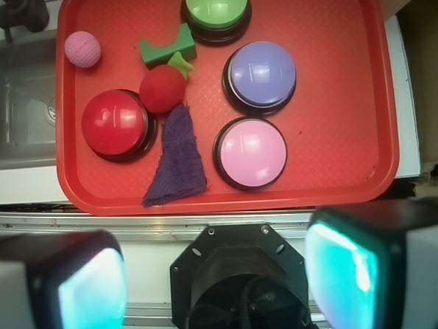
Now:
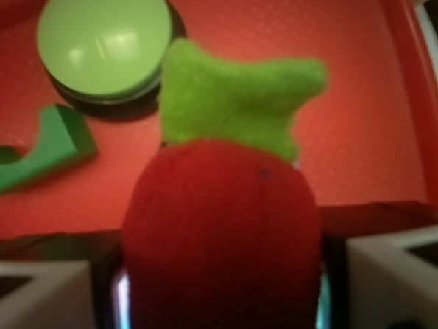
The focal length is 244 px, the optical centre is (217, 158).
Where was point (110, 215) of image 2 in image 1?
[194, 89]
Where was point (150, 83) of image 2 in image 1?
[232, 26]
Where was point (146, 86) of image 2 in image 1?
[230, 27]
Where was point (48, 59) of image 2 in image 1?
[190, 4]
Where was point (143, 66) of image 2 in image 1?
[232, 17]
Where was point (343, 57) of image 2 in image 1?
[334, 40]
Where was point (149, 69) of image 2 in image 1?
[234, 19]
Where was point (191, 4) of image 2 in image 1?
out of view
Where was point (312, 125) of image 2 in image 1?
[309, 70]
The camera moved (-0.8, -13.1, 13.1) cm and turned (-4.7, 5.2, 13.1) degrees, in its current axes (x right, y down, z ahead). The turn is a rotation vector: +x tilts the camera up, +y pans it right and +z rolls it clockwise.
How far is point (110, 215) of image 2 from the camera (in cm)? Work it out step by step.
Match in image 1: (194, 89)
Lens distortion: small
Corrected for the turn = (194, 89) rotated by (4.7, -5.2, -13.1) degrees = (153, 76)
Shift in y = 76 - 215 = -139 px
Pixels from centre = 76 - 158 = -82 px
Depth = (focal length * move down - pixels from centre * move ahead) / shift = (244 * (-13.1) - (-82) * 13.1) / (-139) = (-3196.4 - (-1074.2)) / (-139) = -2122.2 / (-139) = 15.3 cm
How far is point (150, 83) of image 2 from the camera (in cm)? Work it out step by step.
Match in image 1: (232, 26)
Lens distortion: small
Corrected for the turn = (232, 26) rotated by (4.7, -5.2, -13.1) degrees = (176, 1)
Shift in y = 1 - 83 = -82 px
Pixels from centre = 1 - 158 = -157 px
Depth = (focal length * move down - pixels from centre * move ahead) / shift = (244 * (-13.1) - (-157) * 13.1) / (-82) = (-3196.4 - (-2056.7)) / (-82) = -1139.7 / (-82) = 13.9 cm
